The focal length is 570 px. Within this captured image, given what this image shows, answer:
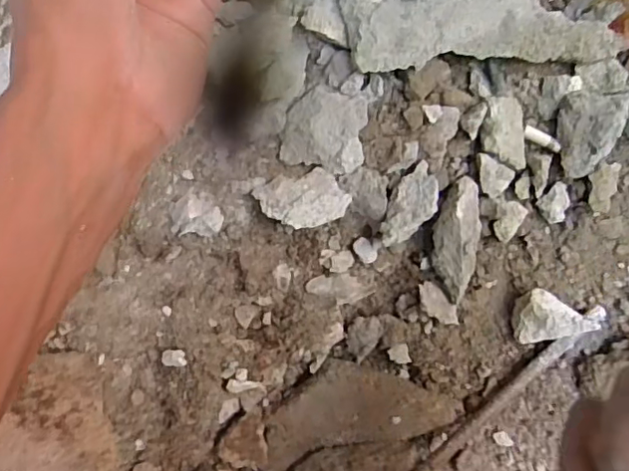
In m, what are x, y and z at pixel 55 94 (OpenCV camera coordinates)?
(-0.082, -0.045, 0.172)

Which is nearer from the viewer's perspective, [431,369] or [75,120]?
[75,120]

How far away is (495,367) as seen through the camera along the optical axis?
387 mm

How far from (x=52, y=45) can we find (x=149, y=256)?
20.4 centimetres

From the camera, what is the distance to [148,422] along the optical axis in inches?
14.44

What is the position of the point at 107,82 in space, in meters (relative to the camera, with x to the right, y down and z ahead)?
(-0.068, -0.050, 0.179)

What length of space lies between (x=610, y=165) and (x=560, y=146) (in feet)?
0.133

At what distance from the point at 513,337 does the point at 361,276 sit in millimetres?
107

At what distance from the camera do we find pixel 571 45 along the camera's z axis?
14.37 inches

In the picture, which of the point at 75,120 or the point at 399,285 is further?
the point at 399,285

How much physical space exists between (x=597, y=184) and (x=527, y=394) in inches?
5.57

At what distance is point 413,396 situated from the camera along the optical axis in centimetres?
37.1

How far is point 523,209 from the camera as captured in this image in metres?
0.380

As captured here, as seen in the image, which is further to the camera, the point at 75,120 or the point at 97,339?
the point at 97,339

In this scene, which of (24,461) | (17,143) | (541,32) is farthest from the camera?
(541,32)

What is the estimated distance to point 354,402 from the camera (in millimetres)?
366

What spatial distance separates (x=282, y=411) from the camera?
1.200 feet

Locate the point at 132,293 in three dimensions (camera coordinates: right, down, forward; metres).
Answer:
(-0.117, 0.037, 0.360)

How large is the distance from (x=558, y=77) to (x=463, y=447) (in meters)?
0.248

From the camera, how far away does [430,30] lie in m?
0.343

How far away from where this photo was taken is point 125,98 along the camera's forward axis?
184 millimetres

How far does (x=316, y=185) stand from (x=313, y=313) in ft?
0.265

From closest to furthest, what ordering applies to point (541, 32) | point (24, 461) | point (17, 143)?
point (17, 143) → point (24, 461) → point (541, 32)
